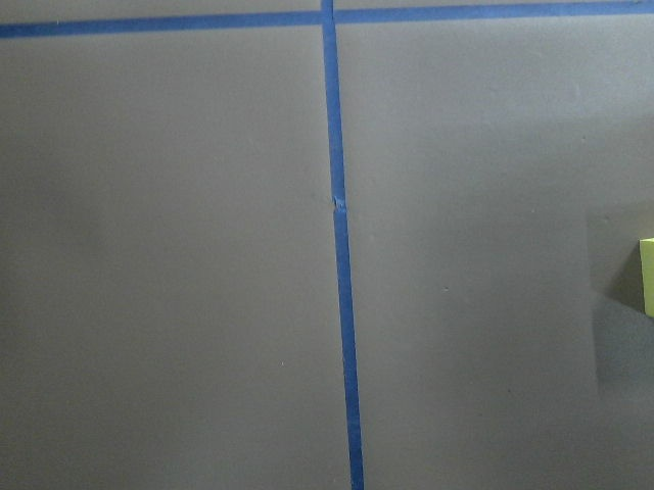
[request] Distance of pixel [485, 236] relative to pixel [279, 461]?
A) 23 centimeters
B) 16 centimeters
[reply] A
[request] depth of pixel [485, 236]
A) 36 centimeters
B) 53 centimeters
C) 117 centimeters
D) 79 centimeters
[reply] A
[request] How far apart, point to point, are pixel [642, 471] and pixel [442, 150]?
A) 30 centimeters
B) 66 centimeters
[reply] A
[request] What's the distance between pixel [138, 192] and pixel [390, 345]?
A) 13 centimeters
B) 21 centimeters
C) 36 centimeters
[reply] B
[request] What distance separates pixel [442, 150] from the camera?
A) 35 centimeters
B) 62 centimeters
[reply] A
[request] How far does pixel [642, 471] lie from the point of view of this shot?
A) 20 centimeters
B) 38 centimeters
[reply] B
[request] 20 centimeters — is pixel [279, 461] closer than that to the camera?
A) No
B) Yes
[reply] A
